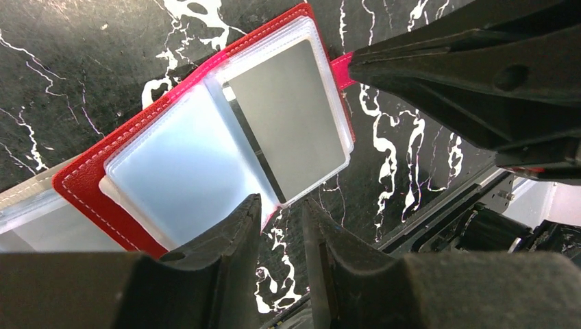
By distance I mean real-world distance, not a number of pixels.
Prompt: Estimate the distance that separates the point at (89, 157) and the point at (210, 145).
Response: 2.0 inches.

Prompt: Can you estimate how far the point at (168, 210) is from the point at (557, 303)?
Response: 5.1 inches.

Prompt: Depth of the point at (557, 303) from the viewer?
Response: 1.2 inches.

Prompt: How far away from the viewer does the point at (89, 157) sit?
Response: 4.6 inches.

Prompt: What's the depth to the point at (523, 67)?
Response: 3.4 inches.

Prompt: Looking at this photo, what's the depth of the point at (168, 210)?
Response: 5.2 inches.

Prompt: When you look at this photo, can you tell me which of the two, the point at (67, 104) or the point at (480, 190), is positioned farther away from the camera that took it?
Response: The point at (480, 190).

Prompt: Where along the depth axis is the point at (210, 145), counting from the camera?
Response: 5.8 inches.

